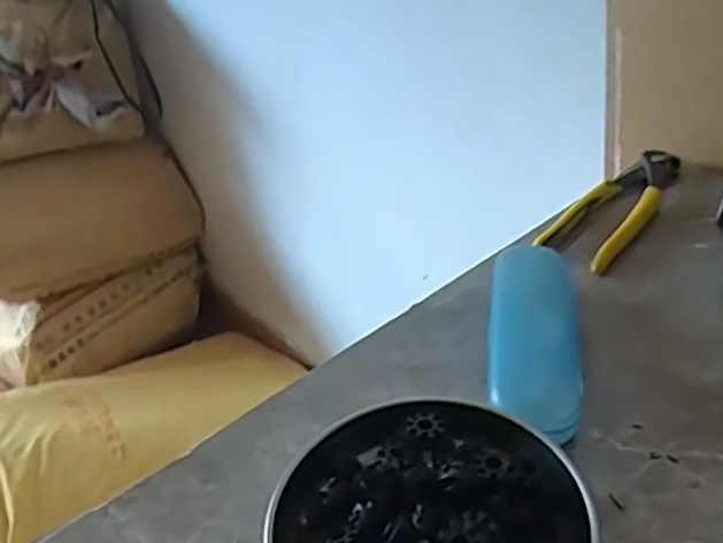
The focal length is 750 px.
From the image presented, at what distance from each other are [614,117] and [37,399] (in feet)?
3.475

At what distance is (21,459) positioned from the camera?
45.89 inches

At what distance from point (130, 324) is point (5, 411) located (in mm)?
349

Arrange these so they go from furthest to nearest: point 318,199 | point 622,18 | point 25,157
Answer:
1. point 318,199
2. point 25,157
3. point 622,18

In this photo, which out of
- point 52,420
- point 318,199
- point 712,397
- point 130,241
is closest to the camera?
point 712,397

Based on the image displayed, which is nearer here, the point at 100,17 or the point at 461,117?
the point at 100,17

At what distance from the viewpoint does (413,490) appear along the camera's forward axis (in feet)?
1.096

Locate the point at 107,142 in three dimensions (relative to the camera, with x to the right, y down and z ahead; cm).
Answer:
(-48.9, -24.9, 145.2)

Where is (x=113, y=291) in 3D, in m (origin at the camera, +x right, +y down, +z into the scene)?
(-0.519, 0.042, 1.576)

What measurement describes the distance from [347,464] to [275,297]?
1.453 meters

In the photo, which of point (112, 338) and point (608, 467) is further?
point (112, 338)

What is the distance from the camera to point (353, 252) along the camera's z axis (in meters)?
1.844

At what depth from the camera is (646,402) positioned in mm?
411

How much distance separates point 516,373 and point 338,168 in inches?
55.56

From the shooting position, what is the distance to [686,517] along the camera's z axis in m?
0.349

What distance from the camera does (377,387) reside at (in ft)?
1.417

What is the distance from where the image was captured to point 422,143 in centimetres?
182.7

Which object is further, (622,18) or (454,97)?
(454,97)

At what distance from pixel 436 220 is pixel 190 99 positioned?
0.684 meters

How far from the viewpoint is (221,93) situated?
5.042 feet

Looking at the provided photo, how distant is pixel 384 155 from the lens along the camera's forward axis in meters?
1.801

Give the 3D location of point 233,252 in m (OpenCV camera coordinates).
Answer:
(-0.289, -0.043, 1.710)

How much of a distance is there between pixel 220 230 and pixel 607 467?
54.08 inches
